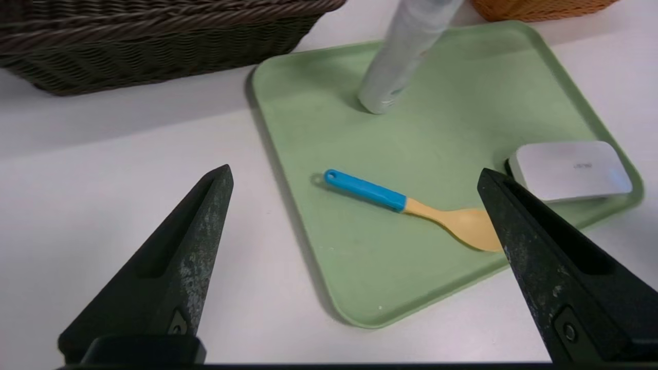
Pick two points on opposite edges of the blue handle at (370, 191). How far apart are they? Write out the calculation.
Actual span ≈ 7.7 cm
Endpoints: (324, 172), (404, 205)
Span in the image = sqrt((404 - 324)^2 + (205 - 172)^2) = 87 px
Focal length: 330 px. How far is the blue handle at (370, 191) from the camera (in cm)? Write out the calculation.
Distance = focal length * actual span / span in the image = 330 * 7.7 / 87 = 29.2 cm
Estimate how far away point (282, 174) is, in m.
0.300
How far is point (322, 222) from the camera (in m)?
0.288
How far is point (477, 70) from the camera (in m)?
0.397
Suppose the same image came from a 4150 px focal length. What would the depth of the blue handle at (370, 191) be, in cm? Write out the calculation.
Distance = focal length * actual span / span in the image = 4150 * 7.7 / 87 = 367.3 cm
